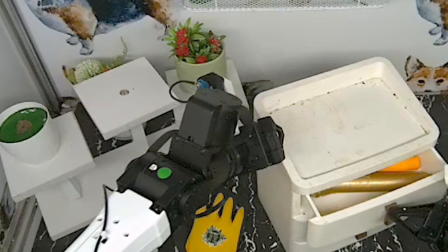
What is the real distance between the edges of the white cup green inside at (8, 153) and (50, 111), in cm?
9.8
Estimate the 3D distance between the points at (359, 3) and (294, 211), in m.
0.402
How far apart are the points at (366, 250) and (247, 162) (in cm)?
41.3
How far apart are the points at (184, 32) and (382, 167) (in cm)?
43.1
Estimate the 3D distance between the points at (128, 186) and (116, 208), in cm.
2.8
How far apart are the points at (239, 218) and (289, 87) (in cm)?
29.7
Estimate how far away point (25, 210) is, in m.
1.090
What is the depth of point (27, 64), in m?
1.135
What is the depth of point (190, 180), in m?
0.533
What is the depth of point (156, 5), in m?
1.075
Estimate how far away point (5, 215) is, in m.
1.051
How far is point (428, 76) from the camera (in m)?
1.243
